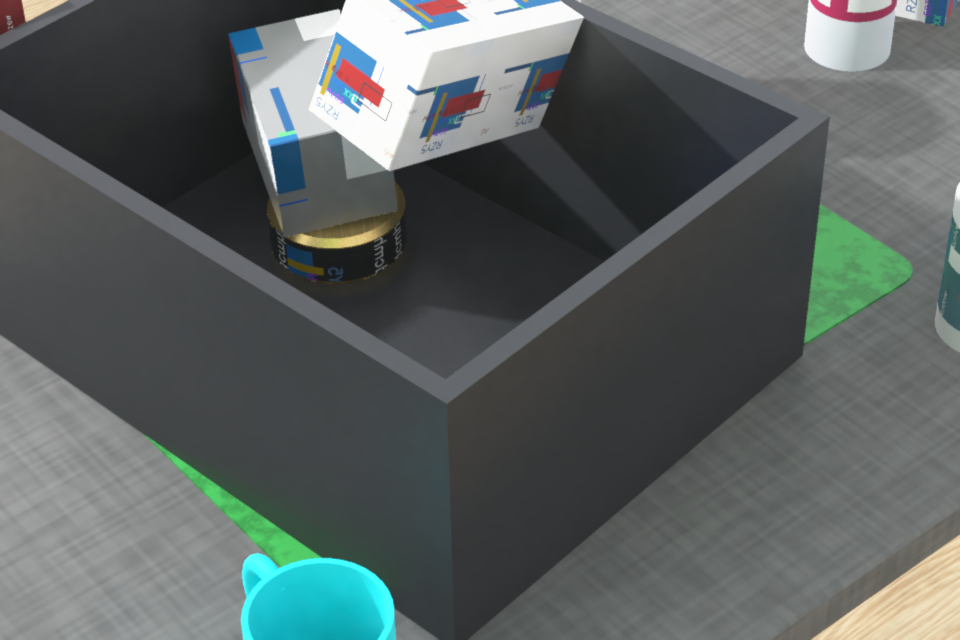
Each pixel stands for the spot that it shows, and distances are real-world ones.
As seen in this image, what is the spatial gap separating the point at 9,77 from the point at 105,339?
0.165 m

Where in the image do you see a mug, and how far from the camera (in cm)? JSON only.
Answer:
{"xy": [314, 601], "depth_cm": 102.3}

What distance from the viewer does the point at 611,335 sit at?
1044mm

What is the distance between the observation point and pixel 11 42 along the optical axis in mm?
1188

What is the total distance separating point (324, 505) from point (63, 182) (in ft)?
0.717

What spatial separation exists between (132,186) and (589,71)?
0.303 metres

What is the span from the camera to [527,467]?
1038 mm

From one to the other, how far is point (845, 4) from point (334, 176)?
15.85 inches

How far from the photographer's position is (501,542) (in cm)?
105.2

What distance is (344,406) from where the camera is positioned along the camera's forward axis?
1.019 m

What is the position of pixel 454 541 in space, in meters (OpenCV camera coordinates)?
(-0.012, 0.107, 1.015)

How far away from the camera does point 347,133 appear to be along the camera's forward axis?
1.145 meters

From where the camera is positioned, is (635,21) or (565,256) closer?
(565,256)

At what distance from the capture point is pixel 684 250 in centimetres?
106.3

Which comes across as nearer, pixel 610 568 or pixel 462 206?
pixel 610 568

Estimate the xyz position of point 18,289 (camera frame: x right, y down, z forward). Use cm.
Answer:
(-26.5, -1.8, 120.7)

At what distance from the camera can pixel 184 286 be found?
3.508ft

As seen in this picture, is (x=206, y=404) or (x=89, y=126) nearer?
(x=206, y=404)
